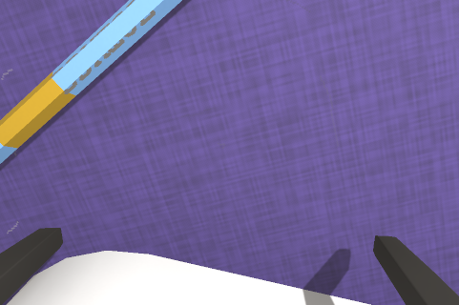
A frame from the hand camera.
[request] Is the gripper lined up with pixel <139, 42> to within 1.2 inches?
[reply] No.
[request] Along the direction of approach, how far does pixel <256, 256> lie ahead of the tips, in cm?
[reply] ~0.9 centimeters.
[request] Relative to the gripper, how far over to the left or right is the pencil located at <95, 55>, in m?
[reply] Left by 0.031 meters.
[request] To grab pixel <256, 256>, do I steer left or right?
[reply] Right.
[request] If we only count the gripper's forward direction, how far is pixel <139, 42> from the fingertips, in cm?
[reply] ~0.7 centimeters.
